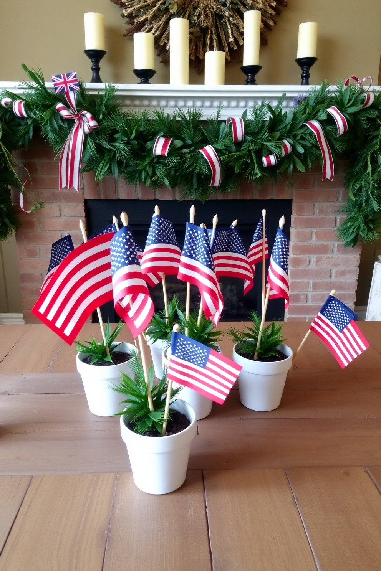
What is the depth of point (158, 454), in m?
0.644
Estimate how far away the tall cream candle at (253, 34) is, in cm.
183.1
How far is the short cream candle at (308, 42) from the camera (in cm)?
187.5
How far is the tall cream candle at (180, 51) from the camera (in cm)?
180.6
